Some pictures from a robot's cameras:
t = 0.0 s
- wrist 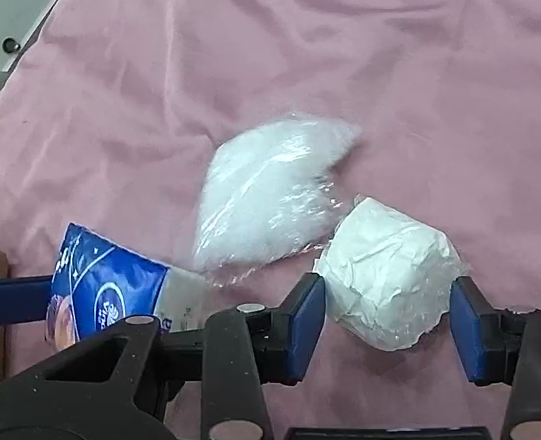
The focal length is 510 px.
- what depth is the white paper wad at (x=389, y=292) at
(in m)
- 0.13 m
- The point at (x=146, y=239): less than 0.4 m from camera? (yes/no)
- yes
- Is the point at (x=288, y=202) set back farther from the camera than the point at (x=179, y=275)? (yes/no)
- yes
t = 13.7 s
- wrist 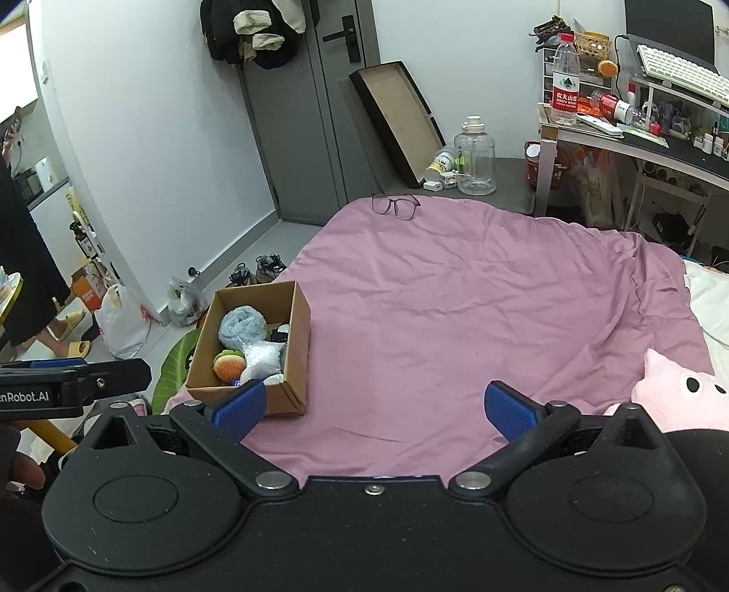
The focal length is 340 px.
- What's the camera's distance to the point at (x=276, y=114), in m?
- 1.47 m
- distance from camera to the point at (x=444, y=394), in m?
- 0.45 m
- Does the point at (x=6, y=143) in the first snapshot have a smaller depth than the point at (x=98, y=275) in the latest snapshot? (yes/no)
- yes
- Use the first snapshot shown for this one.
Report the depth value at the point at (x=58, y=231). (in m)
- 0.30 m
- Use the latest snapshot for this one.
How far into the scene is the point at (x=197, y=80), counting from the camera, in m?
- 1.19 m
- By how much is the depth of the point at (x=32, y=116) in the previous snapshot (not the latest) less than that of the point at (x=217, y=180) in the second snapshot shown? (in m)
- 1.13 m
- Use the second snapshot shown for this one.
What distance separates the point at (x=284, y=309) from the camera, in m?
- 0.59 m
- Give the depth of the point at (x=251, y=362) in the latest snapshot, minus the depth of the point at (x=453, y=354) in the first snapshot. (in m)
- 0.31 m
